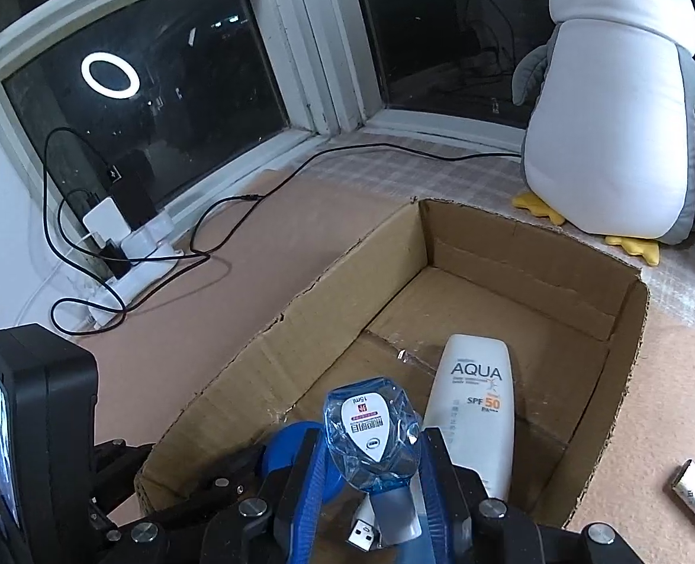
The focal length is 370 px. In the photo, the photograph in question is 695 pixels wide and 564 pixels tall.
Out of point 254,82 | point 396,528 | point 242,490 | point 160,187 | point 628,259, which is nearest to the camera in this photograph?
point 396,528

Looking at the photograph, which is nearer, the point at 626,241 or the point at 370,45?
the point at 626,241

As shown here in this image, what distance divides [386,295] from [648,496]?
21.9 centimetres

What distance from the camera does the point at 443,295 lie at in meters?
0.26

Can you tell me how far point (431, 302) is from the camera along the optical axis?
0.833 feet

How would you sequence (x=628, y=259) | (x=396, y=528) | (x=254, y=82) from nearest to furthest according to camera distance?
(x=396, y=528) → (x=628, y=259) → (x=254, y=82)

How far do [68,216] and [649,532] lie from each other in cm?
58.7

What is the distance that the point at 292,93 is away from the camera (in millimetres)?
531

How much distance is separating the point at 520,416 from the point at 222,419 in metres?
0.17

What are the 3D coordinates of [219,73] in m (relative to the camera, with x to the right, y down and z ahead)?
(-0.190, -0.318, 0.457)

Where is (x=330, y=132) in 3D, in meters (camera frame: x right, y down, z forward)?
(-0.031, -0.248, 0.567)

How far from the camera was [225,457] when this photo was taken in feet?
0.63

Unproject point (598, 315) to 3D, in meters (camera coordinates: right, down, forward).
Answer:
(0.159, 0.015, 0.193)

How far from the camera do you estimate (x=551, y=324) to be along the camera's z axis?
8.52 inches

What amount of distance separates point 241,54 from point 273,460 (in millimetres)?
548

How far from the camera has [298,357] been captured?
216 mm

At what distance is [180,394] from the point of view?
0.26 metres

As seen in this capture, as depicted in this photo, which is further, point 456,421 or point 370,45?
point 370,45

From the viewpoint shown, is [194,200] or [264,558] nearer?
[264,558]

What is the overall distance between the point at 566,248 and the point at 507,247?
4.2cm

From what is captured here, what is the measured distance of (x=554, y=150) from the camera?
0.26 metres

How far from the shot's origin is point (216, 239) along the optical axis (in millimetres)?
412

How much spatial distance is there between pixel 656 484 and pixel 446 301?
0.616 ft
